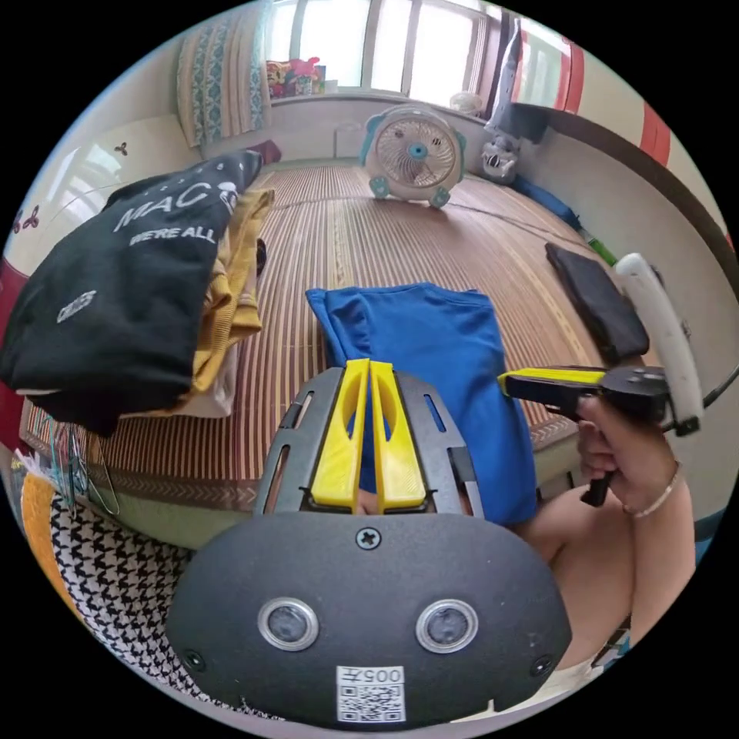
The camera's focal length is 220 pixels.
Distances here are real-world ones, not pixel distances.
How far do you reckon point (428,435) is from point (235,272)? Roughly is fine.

approx 25 centimetres

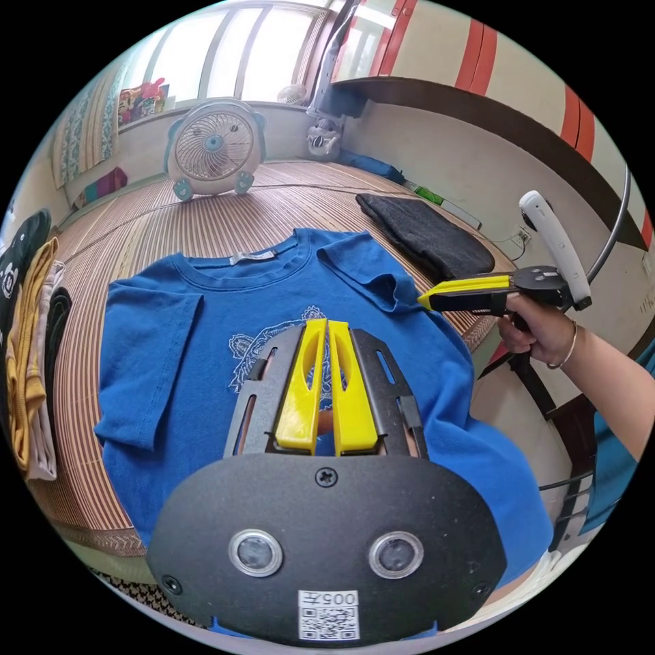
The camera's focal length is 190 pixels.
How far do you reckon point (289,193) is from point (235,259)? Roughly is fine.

approx 39 centimetres

